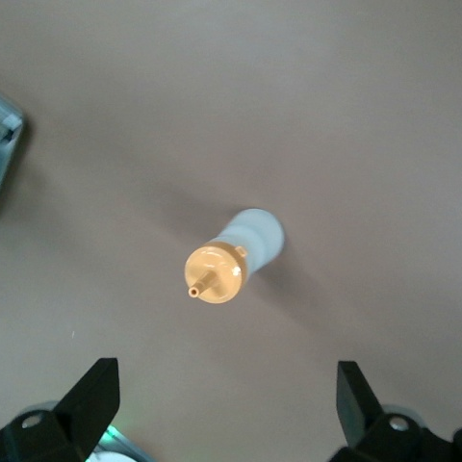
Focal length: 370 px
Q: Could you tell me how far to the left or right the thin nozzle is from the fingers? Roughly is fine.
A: 1 inch left.
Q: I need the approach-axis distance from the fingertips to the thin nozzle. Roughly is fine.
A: 6 inches.
